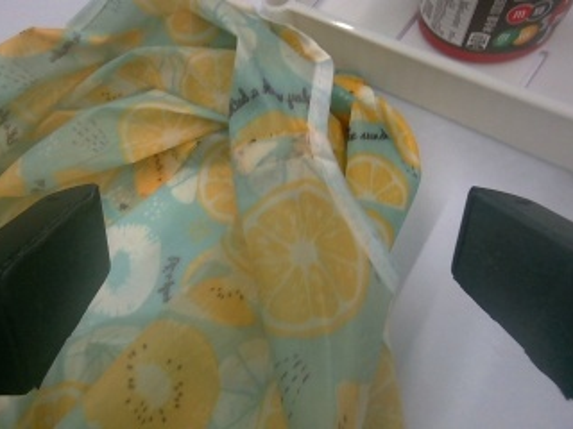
- camera depth of the cloth at (171, 134): 18 cm
- the cloth at (171, 134) / the tray wall at (450, 92) distance: 13 cm
- distance camera to the tray wall at (450, 92): 17 cm
- the jar at (491, 24) distance from viewpoint: 18 cm
